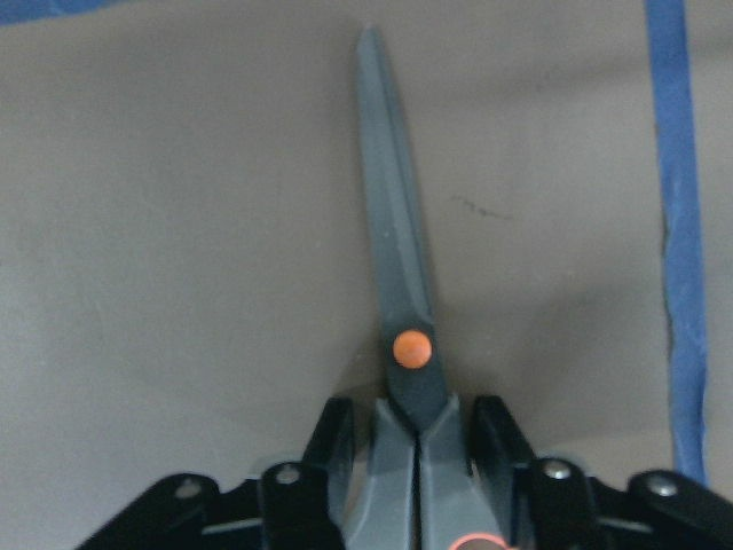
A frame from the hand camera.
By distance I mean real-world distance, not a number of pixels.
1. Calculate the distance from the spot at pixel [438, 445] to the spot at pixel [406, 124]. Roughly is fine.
0.09 meters or so.
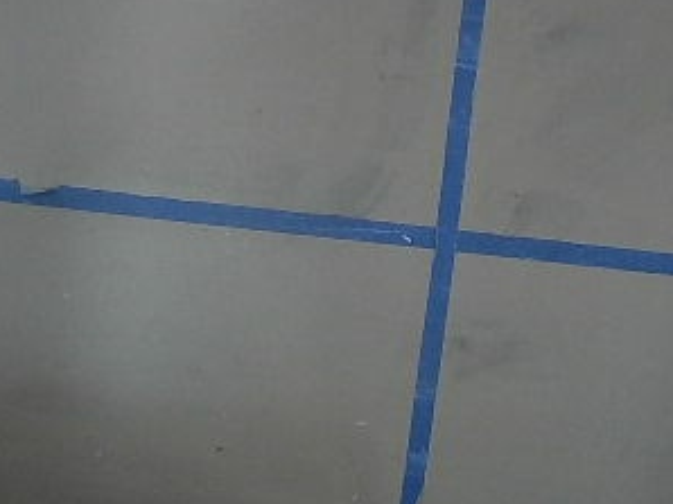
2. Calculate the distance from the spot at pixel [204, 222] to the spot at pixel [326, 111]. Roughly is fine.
0.07 meters or so.
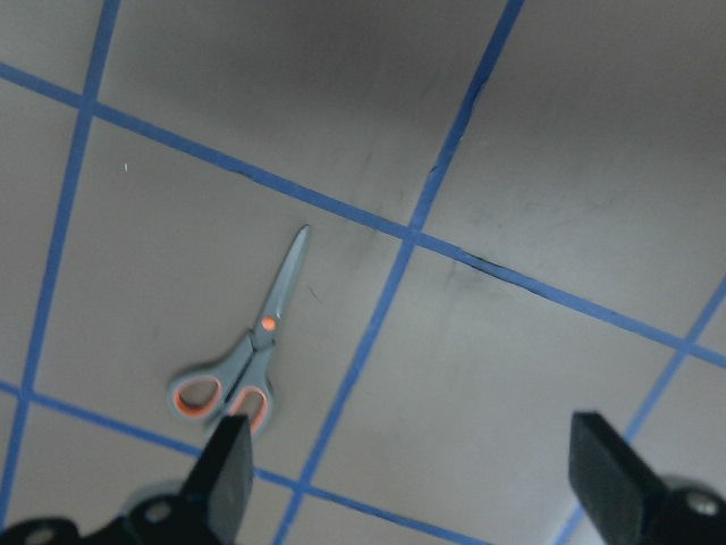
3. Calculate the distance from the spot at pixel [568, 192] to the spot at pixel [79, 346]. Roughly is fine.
0.37 meters or so.
